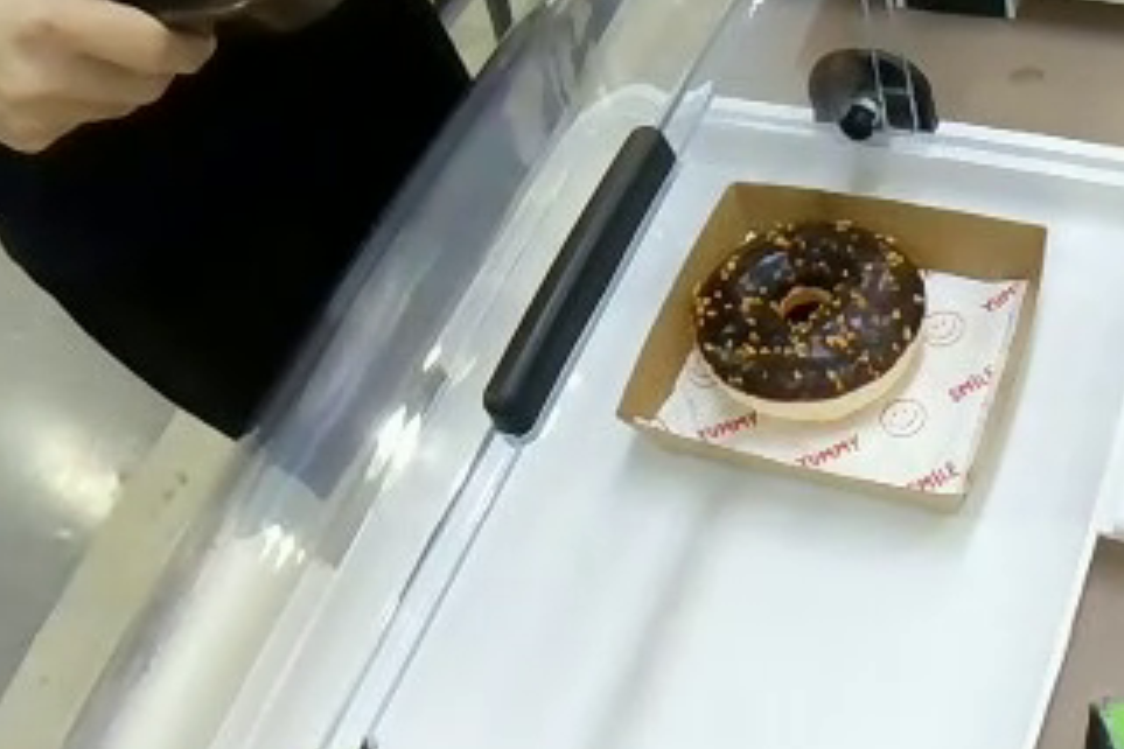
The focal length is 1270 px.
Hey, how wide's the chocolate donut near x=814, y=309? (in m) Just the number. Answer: 0.090
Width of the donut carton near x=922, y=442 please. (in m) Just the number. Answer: 0.148
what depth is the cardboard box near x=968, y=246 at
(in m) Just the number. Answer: 0.514
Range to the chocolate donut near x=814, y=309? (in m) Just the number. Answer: 0.497
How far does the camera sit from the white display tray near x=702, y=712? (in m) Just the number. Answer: 0.441
